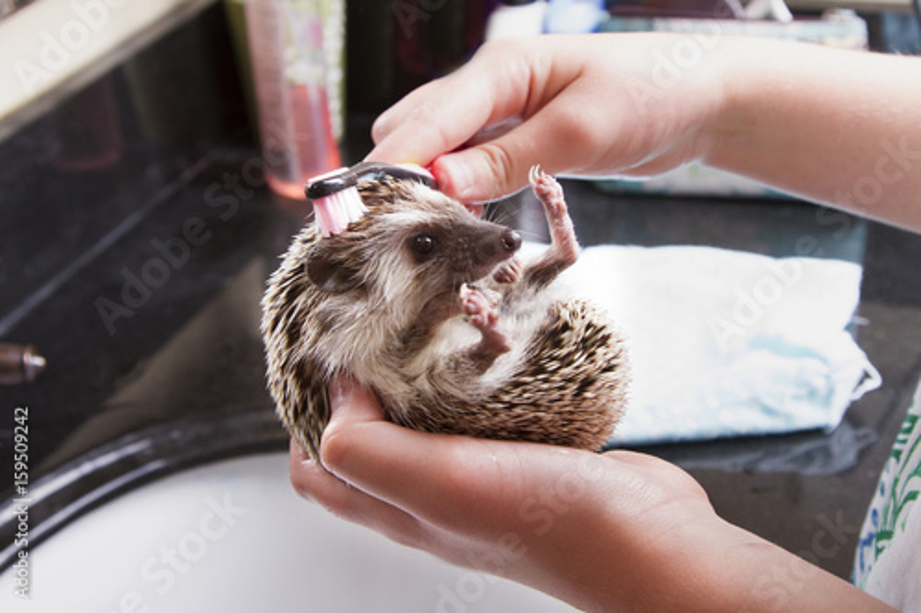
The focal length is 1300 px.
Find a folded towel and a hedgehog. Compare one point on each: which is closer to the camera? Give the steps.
Folded towel: pixel (730, 339), depth ≈ 60.4 cm
Hedgehog: pixel (443, 323), depth ≈ 48.1 cm
Compare the depths: 48.1 < 60.4
Closer to the camera: hedgehog
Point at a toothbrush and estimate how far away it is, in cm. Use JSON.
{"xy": [347, 196], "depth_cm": 42.4}
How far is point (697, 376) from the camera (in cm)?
58.9
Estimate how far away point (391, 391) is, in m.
0.478
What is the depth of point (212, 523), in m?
0.558
